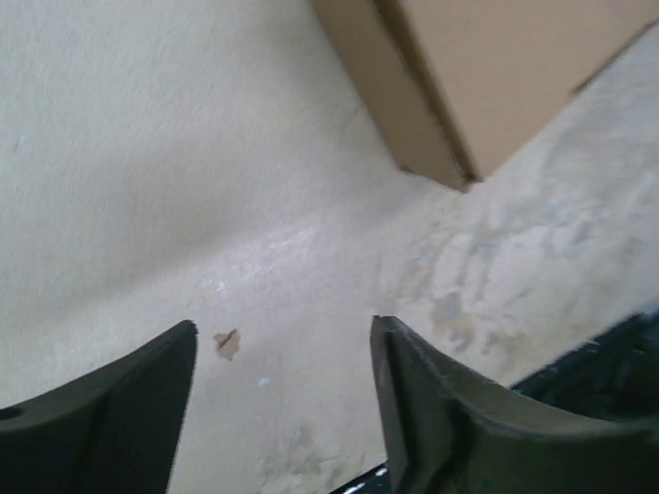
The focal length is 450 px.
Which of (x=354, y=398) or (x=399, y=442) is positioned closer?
(x=399, y=442)

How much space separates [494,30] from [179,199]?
144 mm

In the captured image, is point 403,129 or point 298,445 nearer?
point 403,129

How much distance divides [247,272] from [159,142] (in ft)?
0.24

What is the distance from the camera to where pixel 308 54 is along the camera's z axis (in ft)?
0.67

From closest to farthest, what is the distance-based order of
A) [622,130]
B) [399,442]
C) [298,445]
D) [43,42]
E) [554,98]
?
[399,442], [43,42], [554,98], [298,445], [622,130]

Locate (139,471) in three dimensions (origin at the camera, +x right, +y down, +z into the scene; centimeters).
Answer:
(-4.2, 4.9, 9.4)

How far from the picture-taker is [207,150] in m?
0.19

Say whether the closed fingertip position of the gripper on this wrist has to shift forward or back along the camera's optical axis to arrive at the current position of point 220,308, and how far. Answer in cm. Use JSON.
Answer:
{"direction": "forward", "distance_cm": 6.6}

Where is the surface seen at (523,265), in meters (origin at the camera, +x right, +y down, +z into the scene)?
(0.131, 0.012, 0.304)

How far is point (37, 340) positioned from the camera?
0.591 feet

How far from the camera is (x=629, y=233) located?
349 mm

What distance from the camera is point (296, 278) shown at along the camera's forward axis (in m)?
0.23

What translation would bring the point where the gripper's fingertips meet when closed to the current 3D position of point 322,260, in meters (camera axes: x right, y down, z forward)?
(0.009, -0.018, 0.085)

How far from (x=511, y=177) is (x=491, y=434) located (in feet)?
0.80

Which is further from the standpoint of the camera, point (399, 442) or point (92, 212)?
point (92, 212)

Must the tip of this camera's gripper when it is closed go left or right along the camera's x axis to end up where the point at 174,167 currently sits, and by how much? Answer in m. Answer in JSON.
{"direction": "left", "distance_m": 0.054}

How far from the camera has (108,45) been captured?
0.550 ft

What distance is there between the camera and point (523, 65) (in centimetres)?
18.0

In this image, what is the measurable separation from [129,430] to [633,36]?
0.820ft

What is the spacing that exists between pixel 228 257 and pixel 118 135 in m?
0.07

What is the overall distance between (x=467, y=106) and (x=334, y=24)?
7.1cm

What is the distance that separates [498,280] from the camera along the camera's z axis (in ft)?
0.97

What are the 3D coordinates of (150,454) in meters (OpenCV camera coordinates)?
(-0.042, 0.048, 0.101)

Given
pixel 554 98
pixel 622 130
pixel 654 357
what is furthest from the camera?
pixel 654 357

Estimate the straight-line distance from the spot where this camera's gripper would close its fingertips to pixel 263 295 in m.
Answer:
0.08

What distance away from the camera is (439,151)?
7.33 inches
